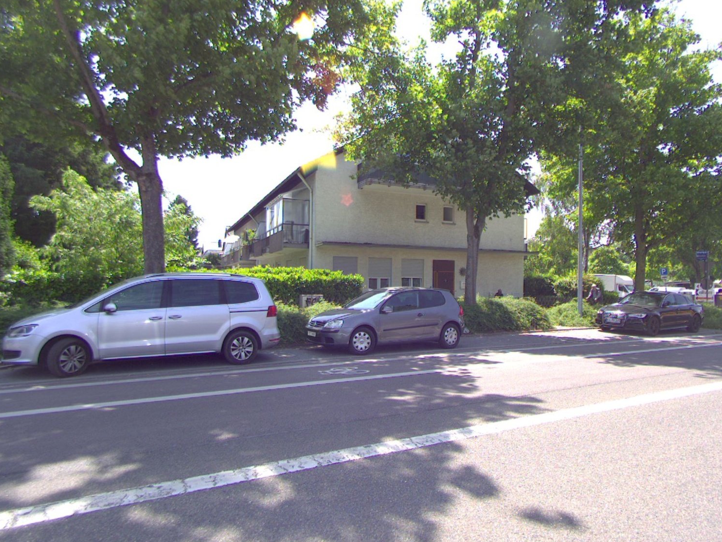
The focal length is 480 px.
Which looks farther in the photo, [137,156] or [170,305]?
[137,156]

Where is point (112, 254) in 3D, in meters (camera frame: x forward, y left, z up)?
(15.17, 7.87, 0.50)

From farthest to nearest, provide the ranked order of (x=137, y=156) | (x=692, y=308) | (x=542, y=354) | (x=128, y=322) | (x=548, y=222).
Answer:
(x=548, y=222) > (x=692, y=308) > (x=137, y=156) > (x=542, y=354) > (x=128, y=322)

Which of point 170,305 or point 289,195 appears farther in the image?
point 289,195

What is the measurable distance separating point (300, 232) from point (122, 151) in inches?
473

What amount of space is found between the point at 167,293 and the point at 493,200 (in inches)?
441

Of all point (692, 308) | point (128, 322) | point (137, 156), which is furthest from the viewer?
point (692, 308)

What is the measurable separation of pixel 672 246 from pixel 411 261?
23.3m

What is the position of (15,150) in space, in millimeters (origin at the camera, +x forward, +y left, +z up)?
(22764, 16375, 5464)

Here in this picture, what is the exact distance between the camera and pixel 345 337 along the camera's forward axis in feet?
34.7

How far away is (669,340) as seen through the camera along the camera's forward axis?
13227 mm

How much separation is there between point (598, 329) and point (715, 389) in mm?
10152

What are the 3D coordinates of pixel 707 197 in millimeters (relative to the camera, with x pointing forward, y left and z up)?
(21386, -15367, 3125)

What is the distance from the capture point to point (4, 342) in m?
7.55

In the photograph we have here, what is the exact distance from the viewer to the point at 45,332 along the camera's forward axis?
25.3 feet

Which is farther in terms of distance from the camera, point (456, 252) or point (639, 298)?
point (456, 252)

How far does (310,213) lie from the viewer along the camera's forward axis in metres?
22.6

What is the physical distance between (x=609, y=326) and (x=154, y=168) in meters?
15.9

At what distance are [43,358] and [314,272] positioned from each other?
10.4m

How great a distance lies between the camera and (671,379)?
7.21 meters

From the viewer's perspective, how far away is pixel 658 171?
1856cm

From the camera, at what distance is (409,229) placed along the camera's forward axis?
24138 millimetres

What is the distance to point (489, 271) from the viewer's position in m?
26.0
